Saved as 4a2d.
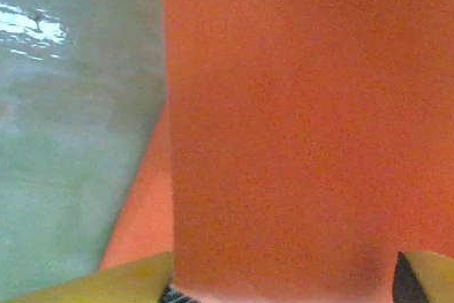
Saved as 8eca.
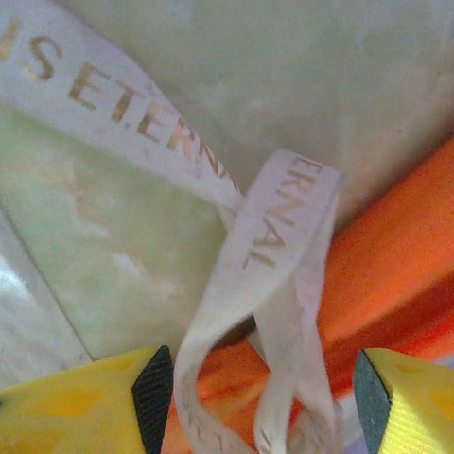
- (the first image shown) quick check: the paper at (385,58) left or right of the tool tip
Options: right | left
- right
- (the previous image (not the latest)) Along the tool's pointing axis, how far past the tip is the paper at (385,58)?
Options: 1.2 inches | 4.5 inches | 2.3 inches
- 1.2 inches
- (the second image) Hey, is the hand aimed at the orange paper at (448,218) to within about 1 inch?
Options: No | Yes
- No
